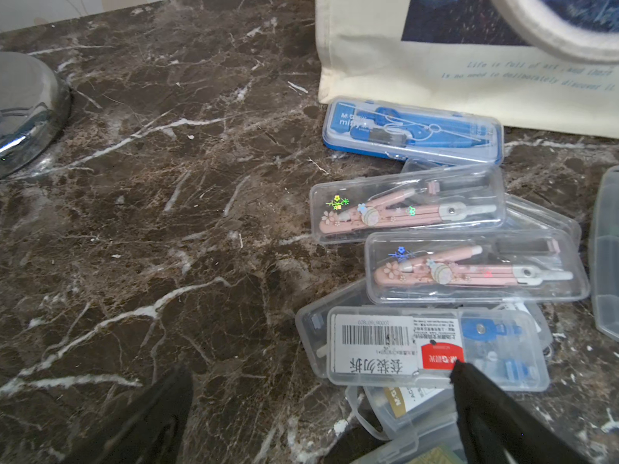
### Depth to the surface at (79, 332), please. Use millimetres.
Depth: 203 mm.

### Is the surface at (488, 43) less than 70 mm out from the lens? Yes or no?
no

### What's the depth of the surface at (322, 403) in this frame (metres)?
Depth: 0.174 m.

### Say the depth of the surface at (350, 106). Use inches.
It's roughly 9.5 in from the lens.

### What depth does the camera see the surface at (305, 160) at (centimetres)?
It's roughly 24.3 cm from the lens.

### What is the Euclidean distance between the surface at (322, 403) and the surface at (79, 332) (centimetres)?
My estimate is 18.6 cm.

